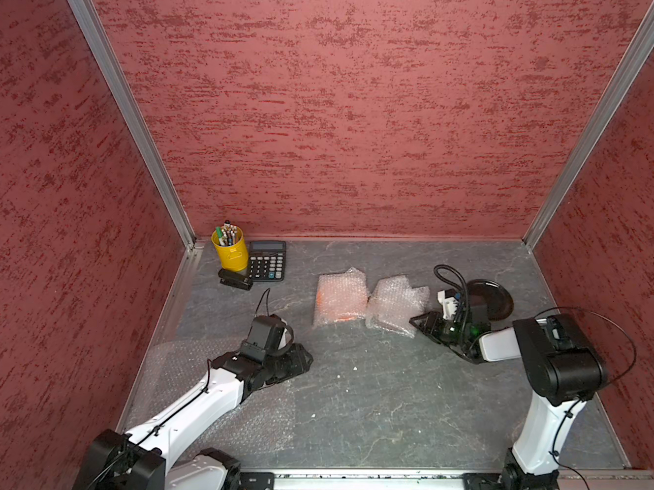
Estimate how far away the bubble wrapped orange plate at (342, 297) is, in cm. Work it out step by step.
Actual size ≈ 15.1 cm
Edges: (316, 297), (367, 297)
Size in pixels = 367 - 316 = 51 px
Focal length ≈ 360 px
Depth = focal length × actual size / size in pixels = 360 × 15.1 / 51 = 106.6 cm
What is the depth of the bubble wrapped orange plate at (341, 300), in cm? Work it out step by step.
Actual size ≈ 17.3 cm
Edges: (341, 272), (341, 328)
Size in pixels = 328 - 272 = 56 px
Depth = focal length × actual size / size in pixels = 360 × 17.3 / 56 = 111.2 cm
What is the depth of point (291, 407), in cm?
87.0
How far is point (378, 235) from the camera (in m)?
1.26
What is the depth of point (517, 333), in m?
0.59
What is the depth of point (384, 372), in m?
0.94
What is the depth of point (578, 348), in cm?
54.9
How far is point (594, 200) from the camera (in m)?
0.97
